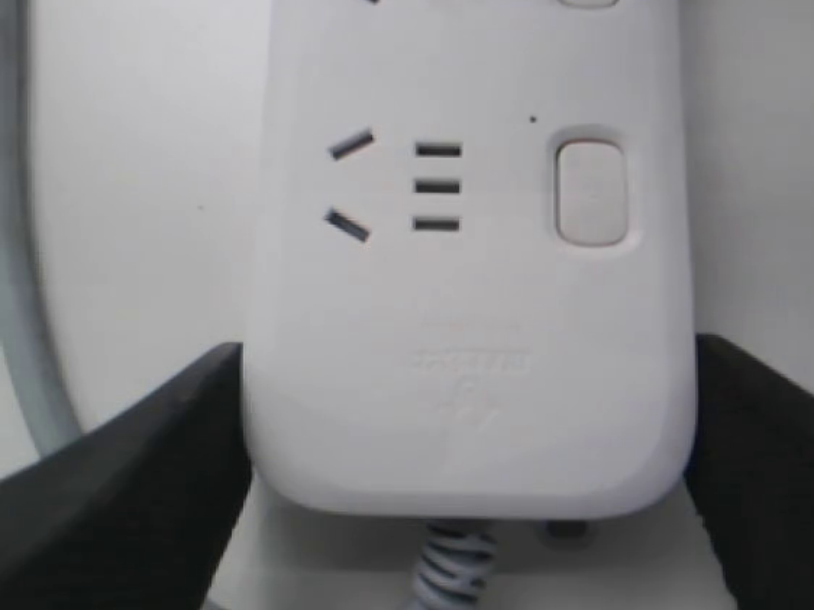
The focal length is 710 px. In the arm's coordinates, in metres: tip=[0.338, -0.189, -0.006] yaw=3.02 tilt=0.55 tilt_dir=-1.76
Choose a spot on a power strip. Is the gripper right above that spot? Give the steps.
Power strip: pixel (464, 277)
Where the gripper would land: (470, 420)
Gap right in the picture ≈ -0.002 m
Gap up in the picture ≈ 0.022 m
Picture right, in the arm's axes = (cos(yaw), sin(yaw)) = (cos(3.02), sin(3.02)) = (-0.993, 0.121)
Picture up, in the arm's axes = (-sin(yaw), cos(yaw)) = (-0.121, -0.993)
Move = gap right · picture right + gap up · picture up = -0.002 · (-0.993, 0.121) + 0.022 · (-0.121, -0.993) = (-0.001, -0.022) m
Target = tip + move = (0.338, -0.189) + (-0.001, -0.022) = (0.337, -0.211) m
Length of the move = √((-0.001)² + (-0.022)²) = 0.022 m
Lined up (within 0.02 m)? 0.022 ≥ 0.02, so no
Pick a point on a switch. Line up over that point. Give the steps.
Switch: pixel (591, 191)
Where the gripper would land: (470, 420)
Gap right in the picture ≈ 0.019 m
Gap up in the picture ≈ 0.037 m
Picture right, in the arm's axes = (cos(yaw), sin(yaw)) = (cos(3.02), sin(3.02)) = (-0.993, 0.121)
Picture up, in the arm's axes = (-sin(yaw), cos(yaw)) = (-0.121, -0.993)
Move = gap right · picture right + gap up · picture up = 0.019 · (-0.993, 0.121) + 0.037 · (-0.121, -0.993) = (-0.023, -0.034) m
Target = tip + move = (0.338, -0.189) + (-0.023, -0.034) = (0.315, -0.223) m
Length of the move = √((-0.023)² + (-0.034)²) = 0.041 m
Lined up already (within 0.02 m)? 0.041 ≥ 0.02, so no
